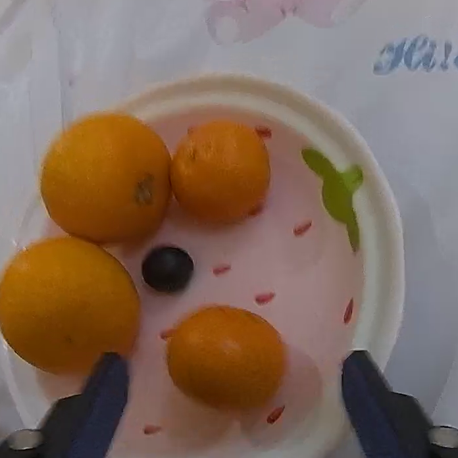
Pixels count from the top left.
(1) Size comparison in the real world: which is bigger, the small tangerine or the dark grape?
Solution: the small tangerine
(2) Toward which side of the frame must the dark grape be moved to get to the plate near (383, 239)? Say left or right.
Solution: right
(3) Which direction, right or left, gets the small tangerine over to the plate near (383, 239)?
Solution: right
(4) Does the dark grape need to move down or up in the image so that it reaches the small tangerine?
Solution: down
